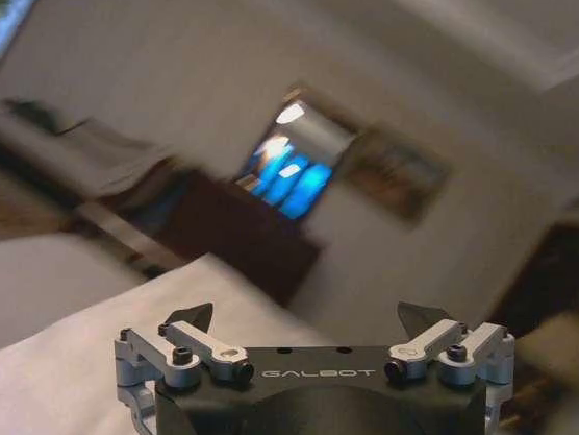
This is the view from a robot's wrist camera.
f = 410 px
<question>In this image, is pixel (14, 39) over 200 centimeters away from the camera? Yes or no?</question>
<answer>yes</answer>
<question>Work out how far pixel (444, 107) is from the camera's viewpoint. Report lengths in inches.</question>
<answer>Looks like 138.6 inches.</answer>
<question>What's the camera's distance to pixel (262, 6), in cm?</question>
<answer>I'd say 350.3 centimeters.</answer>
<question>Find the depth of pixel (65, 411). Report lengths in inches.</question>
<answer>Close to 21.5 inches.</answer>
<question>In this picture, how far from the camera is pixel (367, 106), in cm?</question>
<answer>Approximately 352.5 centimeters.</answer>
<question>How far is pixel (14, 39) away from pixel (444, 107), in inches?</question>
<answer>Roughly 147.9 inches in a straight line.</answer>
